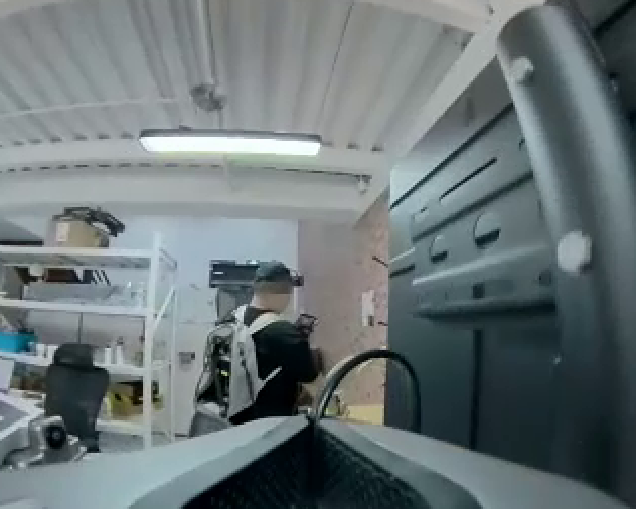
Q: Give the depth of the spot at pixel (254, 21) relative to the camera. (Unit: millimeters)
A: Approx. 1342 millimeters.
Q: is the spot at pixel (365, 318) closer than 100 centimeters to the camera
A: No.
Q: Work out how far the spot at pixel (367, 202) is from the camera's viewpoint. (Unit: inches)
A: Approx. 105.1 inches.
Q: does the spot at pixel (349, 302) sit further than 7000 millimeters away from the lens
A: No.
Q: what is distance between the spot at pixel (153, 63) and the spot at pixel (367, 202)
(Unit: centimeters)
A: Approx. 192.0 centimeters.
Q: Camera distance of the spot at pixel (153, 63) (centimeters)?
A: Approx. 153.3 centimeters.
